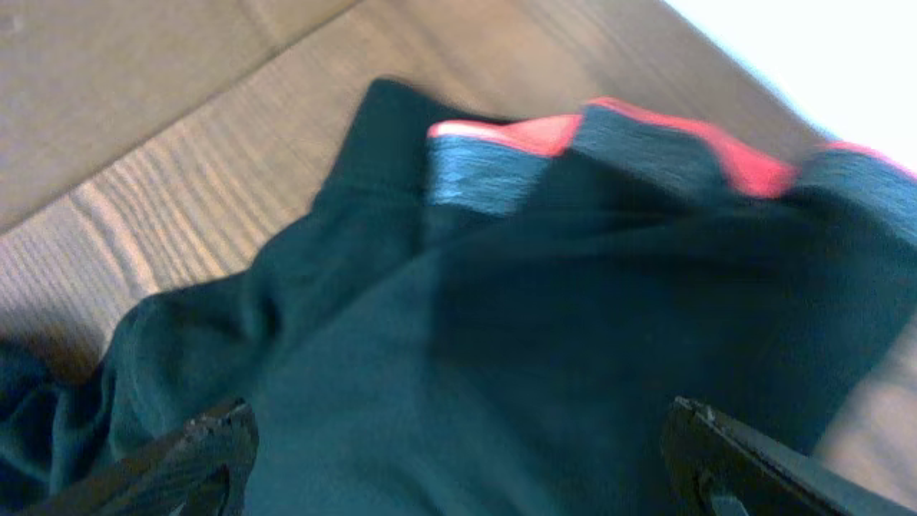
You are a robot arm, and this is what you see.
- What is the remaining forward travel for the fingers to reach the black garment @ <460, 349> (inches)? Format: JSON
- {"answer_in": 3.9}
